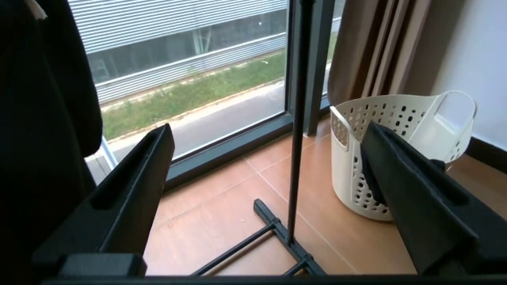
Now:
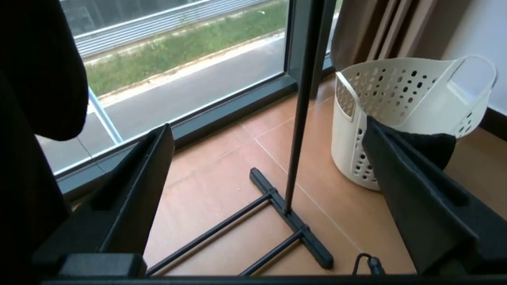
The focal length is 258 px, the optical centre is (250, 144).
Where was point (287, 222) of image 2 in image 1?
[290, 252]
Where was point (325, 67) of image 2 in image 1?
[323, 107]
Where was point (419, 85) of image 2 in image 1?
[410, 118]
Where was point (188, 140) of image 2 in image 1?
[194, 174]
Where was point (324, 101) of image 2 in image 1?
[324, 137]
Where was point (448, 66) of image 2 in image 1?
[433, 101]
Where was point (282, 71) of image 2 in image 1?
[283, 110]
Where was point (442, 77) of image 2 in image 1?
[429, 110]
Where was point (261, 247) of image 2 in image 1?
hidden
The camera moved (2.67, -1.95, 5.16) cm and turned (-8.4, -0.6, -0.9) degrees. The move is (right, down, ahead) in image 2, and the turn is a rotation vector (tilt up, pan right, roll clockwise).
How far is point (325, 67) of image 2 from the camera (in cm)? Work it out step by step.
Match in image 1: (323, 107)
Lens distortion: small
With the camera's turn undone = (323, 107) rotated by (8.4, 0.6, 0.9) degrees = (329, 68)
Parallax in x = 329 - 325 = 4 px, too small to triangulate
Depth ≈ 135.5 cm
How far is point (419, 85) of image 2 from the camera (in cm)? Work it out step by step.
Match in image 1: (410, 118)
Lens distortion: small
With the camera's turn undone = (410, 118) rotated by (8.4, 0.6, 0.9) degrees = (419, 81)
Parallax in y = 81 - 85 = -4 px, too small to triangulate
Depth ≈ 94.1 cm
